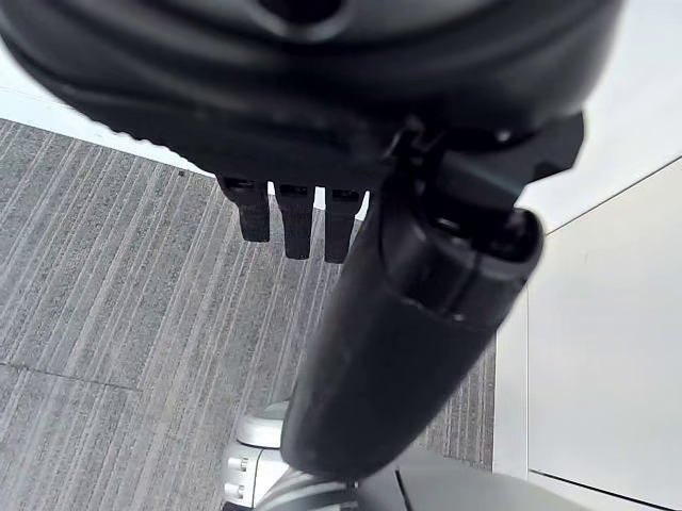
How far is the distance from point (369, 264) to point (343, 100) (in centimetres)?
2.8

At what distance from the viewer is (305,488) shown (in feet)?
0.527

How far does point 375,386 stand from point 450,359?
0.017 metres

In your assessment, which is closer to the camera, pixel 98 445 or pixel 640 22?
pixel 640 22

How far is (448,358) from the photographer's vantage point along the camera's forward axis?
2.52 inches

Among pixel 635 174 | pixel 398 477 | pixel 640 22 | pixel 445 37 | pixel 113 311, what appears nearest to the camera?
pixel 445 37

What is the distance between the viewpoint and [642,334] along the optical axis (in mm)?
411

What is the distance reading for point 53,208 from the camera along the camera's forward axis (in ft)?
2.146

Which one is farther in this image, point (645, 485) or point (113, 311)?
point (113, 311)

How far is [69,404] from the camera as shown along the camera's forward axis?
0.546 m

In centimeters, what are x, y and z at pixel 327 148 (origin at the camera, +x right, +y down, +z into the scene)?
(-0.5, -2.1, 5.8)

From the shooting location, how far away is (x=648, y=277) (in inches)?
16.48

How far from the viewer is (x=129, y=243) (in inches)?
25.97

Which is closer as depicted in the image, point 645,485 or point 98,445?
point 645,485

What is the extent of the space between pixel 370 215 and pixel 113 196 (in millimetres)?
815

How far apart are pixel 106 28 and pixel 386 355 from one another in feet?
0.223

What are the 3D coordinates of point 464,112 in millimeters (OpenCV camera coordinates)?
(17, -24, 51)

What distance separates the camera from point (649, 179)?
44.6 centimetres

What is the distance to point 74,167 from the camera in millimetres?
692

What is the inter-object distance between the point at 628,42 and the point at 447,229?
17.07 inches

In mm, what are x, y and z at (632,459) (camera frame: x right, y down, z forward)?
(334, 234, 388)

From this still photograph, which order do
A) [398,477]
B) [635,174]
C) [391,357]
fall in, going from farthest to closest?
[635,174] > [398,477] > [391,357]

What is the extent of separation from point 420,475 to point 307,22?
177mm
